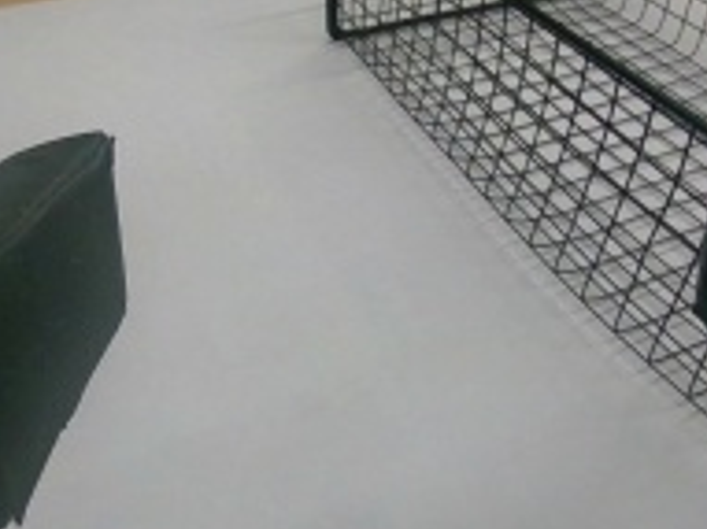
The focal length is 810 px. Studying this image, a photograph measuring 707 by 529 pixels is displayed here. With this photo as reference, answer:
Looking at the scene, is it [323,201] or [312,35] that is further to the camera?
[312,35]

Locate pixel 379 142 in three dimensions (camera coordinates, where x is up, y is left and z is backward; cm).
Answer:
(4.7, -1.0, -30.8)

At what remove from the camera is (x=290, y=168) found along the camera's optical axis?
0.295 m

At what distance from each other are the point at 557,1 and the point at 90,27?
9.25 inches

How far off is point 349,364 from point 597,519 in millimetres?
75

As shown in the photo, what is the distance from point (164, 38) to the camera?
373 mm

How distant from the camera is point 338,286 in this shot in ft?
0.816

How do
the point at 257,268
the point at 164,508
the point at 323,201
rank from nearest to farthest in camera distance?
the point at 164,508, the point at 257,268, the point at 323,201

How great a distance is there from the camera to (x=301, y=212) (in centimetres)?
27.7

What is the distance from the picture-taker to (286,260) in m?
0.257

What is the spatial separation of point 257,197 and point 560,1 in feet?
0.718

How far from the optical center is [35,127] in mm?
316

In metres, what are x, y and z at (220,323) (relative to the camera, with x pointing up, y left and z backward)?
(-0.017, 0.039, -0.237)

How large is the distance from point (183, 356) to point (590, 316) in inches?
4.70

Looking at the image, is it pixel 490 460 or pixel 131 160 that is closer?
pixel 490 460

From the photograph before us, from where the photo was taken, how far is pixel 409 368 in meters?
0.225

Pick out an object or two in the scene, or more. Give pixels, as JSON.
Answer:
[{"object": "basket", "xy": [612, 75]}]

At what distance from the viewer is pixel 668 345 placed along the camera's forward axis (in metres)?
0.231
